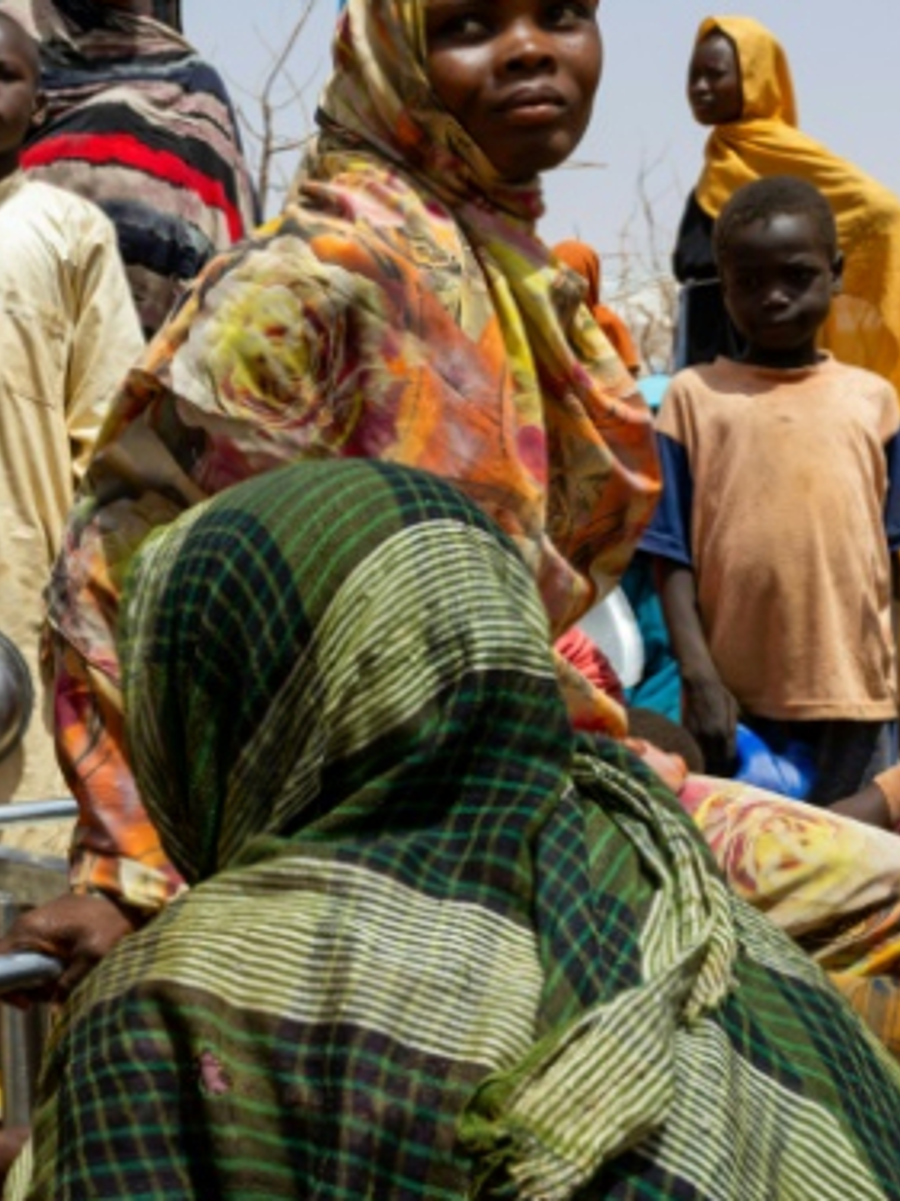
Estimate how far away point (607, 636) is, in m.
5.48
